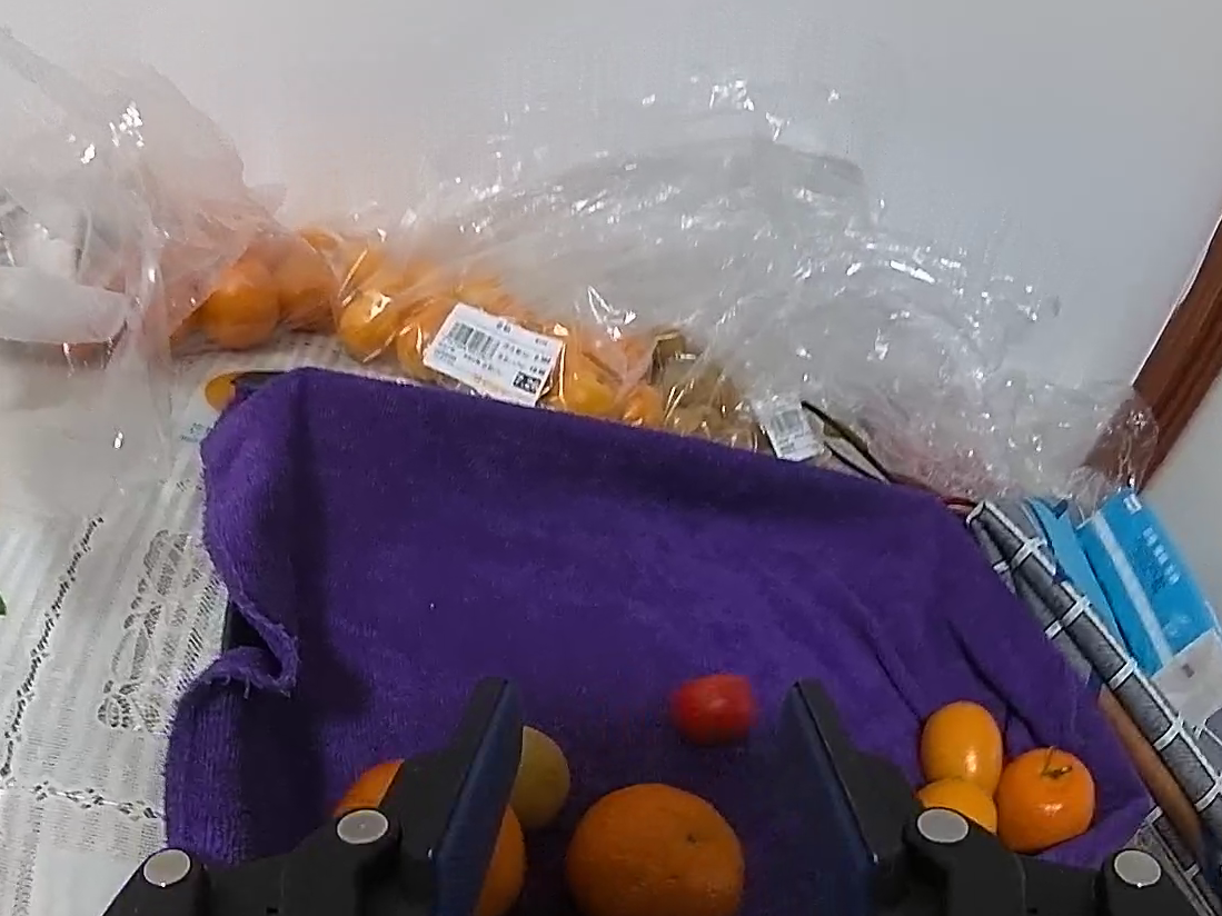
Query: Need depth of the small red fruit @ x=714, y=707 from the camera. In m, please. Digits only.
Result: 0.196
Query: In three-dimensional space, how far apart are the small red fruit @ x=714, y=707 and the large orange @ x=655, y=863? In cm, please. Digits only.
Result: 6.7
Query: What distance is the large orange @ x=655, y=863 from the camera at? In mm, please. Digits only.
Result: 134
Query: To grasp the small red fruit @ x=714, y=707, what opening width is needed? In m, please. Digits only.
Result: 0.026
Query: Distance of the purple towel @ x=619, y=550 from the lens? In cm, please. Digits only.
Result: 26.4
